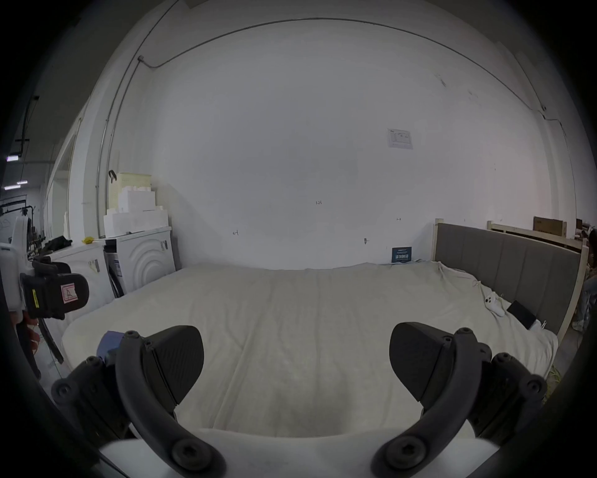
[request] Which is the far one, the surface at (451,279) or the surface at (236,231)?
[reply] The surface at (236,231).
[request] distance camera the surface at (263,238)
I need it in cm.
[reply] ~132 cm.
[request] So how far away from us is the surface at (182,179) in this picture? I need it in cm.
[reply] ~131 cm.
